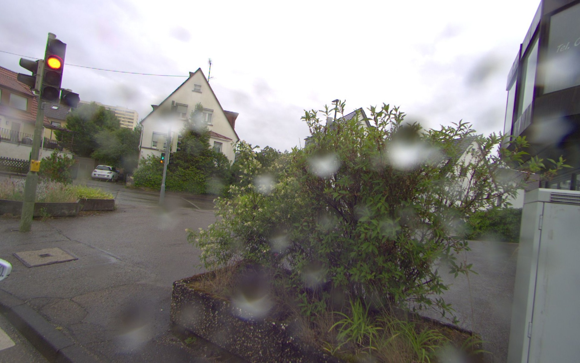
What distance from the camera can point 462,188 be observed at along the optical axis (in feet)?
7.76

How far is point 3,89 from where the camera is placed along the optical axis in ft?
85.8

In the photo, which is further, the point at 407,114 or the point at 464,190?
the point at 464,190

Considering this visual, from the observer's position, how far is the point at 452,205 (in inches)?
100

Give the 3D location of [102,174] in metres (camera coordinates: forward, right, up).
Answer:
(27.74, -17.53, 1.35)

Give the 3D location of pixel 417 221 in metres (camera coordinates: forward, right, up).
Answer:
(2.10, 0.89, -0.22)

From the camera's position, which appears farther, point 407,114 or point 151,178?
point 151,178

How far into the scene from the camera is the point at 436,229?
2.18m

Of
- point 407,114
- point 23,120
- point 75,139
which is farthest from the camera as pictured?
point 75,139

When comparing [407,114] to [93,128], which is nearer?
[407,114]

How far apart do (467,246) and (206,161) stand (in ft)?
79.4

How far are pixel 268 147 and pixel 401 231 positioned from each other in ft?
128

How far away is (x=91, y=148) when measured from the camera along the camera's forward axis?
1437 inches

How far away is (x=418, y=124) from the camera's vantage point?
248 cm

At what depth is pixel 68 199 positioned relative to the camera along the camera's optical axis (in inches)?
284

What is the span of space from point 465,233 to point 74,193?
8.46 metres

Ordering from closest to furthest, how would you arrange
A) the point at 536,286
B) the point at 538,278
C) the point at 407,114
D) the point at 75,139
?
the point at 407,114
the point at 536,286
the point at 538,278
the point at 75,139

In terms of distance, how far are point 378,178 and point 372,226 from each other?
377 millimetres

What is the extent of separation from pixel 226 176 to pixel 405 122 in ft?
78.4

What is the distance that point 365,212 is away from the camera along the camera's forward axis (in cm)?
220

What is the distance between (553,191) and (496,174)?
48 centimetres

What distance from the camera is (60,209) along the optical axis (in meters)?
6.81

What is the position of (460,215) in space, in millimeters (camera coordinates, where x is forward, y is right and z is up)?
(2207, 1256, -186)
